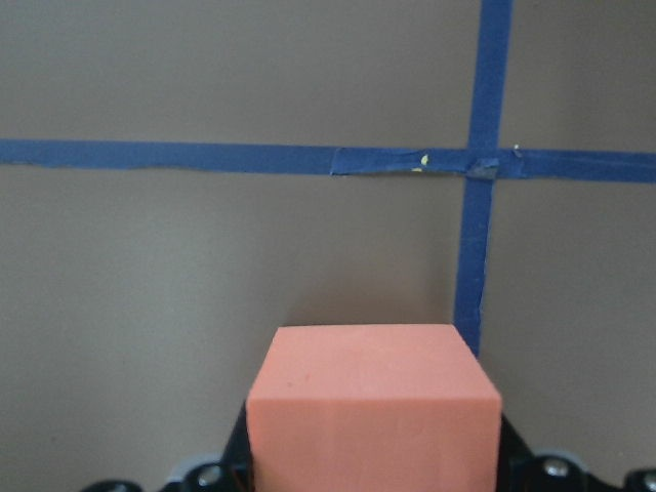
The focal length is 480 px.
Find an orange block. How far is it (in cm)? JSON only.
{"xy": [367, 407], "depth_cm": 11.3}
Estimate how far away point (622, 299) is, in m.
0.16
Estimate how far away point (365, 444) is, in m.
0.11
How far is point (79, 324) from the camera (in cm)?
18.0
